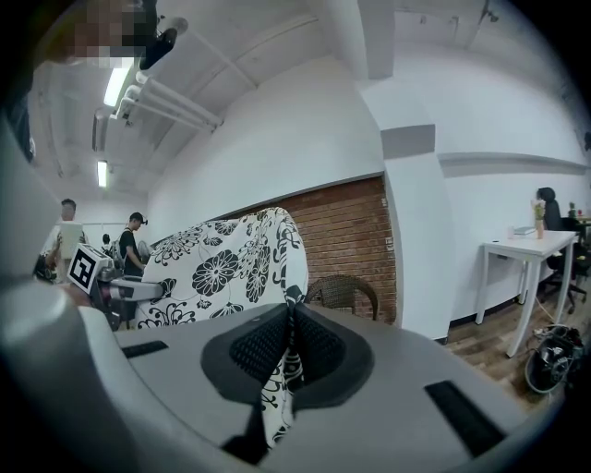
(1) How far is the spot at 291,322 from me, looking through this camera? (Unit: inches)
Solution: 3.8 in
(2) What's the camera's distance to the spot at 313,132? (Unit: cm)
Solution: 32.1 cm
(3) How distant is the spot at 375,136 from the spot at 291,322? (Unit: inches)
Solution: 16.7 in
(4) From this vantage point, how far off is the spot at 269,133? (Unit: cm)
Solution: 34.9 cm
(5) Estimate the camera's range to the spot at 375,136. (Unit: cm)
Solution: 28.4 cm
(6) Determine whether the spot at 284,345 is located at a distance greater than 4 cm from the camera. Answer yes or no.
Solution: yes
